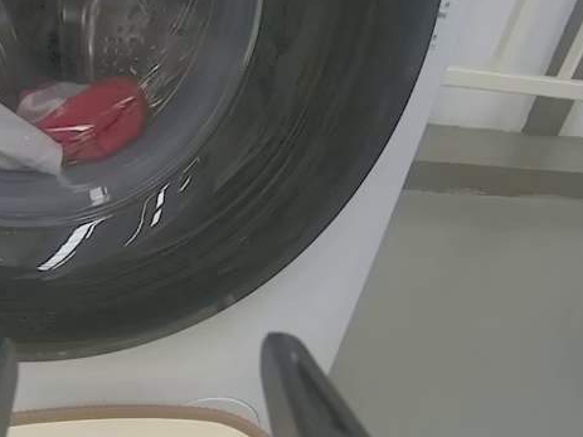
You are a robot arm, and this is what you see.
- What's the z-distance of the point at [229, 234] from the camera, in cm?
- 40.9 centimetres
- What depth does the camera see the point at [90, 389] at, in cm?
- 50.2 centimetres
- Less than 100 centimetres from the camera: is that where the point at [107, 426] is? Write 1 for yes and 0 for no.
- 1
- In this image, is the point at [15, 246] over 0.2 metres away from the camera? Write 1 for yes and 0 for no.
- 1
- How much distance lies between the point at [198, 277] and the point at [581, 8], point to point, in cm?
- 133.4 centimetres
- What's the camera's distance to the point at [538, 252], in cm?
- 126.3 centimetres
